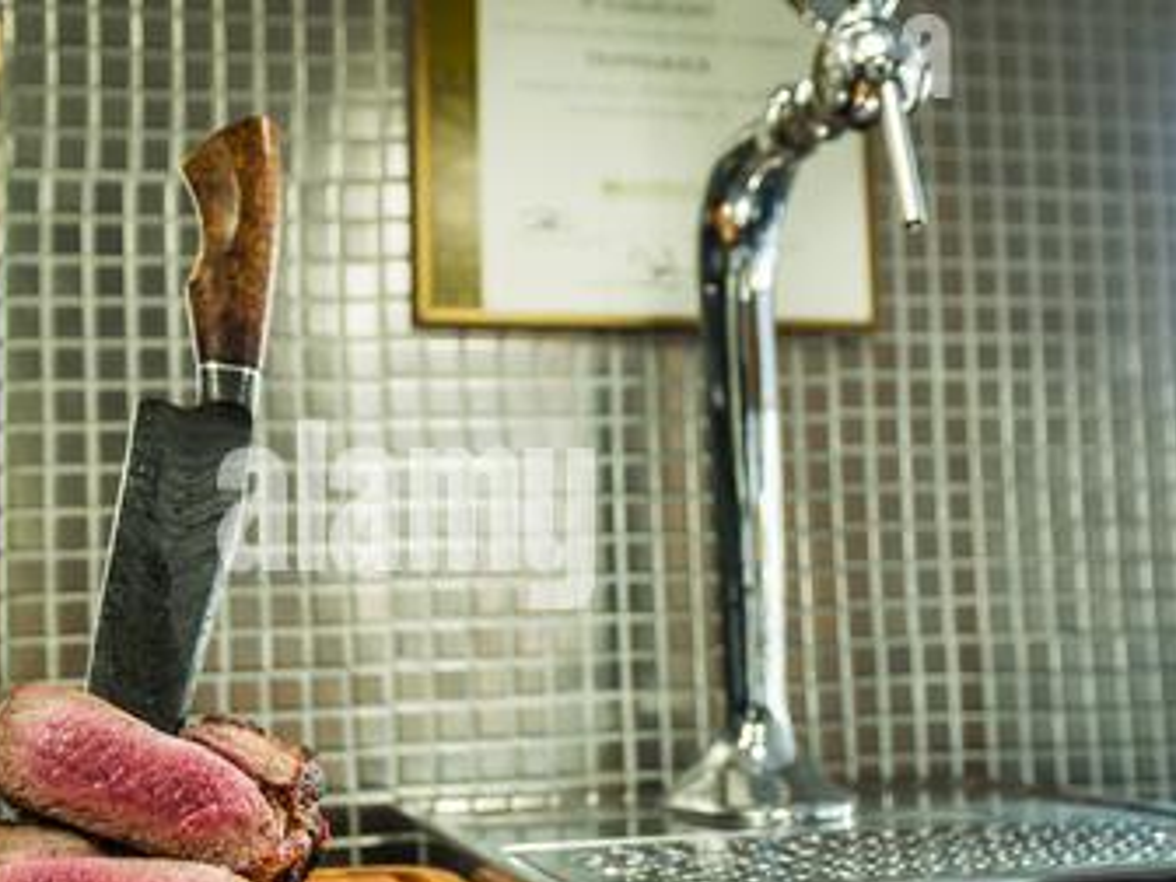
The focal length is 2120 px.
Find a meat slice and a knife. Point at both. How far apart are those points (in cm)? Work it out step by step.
Meat slice: pixel (155, 785), depth: about 90.6 cm
Knife: pixel (194, 439), depth: about 96.1 cm
Difference across the image: about 15.2 cm
Depth difference = 96.1 - 90.6 = 5.5 cm
Distance = sqrt(difference across the image^2 + depth difference^2) = sqrt(15.2^2 + 5.5^2) = 16.2 cm
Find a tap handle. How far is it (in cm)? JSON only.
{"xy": [904, 155], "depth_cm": 107.0}
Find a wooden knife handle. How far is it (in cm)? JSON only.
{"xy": [236, 239], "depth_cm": 99.7}
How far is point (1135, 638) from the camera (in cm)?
131.0
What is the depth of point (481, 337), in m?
1.231
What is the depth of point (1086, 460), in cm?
131.1
